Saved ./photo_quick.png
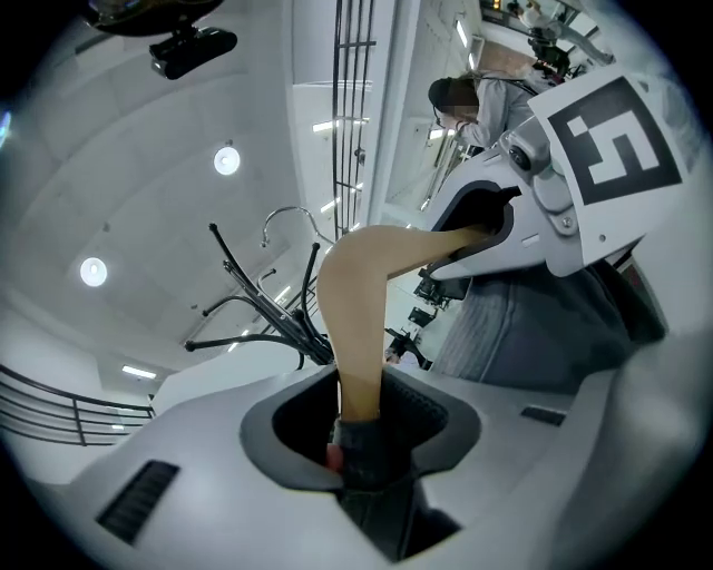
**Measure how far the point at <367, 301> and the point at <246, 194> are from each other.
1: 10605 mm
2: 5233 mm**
2

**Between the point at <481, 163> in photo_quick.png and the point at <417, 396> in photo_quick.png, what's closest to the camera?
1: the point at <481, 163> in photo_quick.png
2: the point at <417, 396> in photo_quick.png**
2

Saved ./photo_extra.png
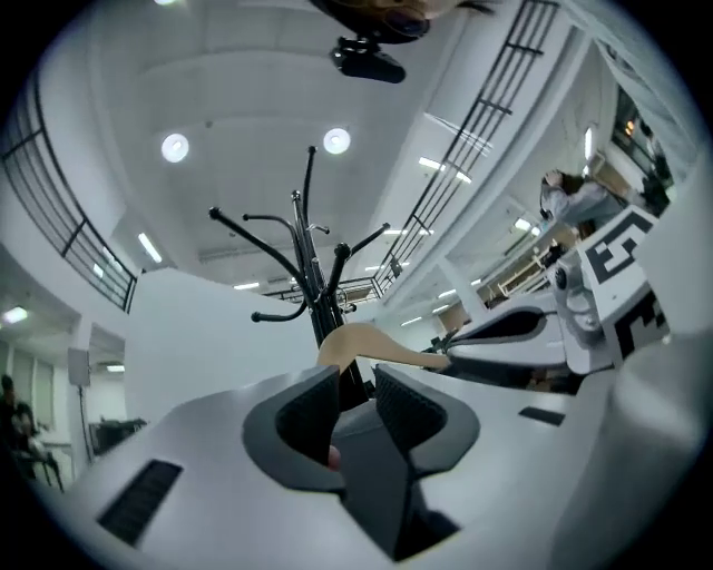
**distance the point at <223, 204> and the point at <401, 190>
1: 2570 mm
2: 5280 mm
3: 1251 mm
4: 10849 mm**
2

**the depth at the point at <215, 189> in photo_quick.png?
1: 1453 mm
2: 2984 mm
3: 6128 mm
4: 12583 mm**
2

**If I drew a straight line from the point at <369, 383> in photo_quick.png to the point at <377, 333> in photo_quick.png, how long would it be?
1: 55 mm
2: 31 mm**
2

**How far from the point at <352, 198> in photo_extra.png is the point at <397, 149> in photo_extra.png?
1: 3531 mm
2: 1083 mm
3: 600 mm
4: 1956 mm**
4

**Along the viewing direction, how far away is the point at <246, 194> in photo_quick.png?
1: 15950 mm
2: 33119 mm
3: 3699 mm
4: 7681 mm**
3

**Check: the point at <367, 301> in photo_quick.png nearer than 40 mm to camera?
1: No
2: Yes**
1

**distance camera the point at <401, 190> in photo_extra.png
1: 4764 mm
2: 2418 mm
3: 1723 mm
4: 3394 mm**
1

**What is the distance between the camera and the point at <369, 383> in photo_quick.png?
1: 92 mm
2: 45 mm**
1

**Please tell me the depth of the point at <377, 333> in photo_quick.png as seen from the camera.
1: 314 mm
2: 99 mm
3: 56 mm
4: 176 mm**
2

